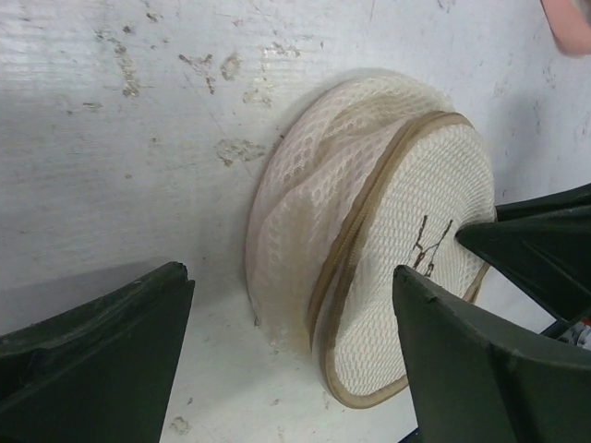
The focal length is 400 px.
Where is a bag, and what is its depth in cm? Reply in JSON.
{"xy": [394, 250], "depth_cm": 18.3}
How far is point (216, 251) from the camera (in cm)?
16.7
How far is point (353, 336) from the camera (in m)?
0.181
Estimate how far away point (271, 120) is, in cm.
16.9
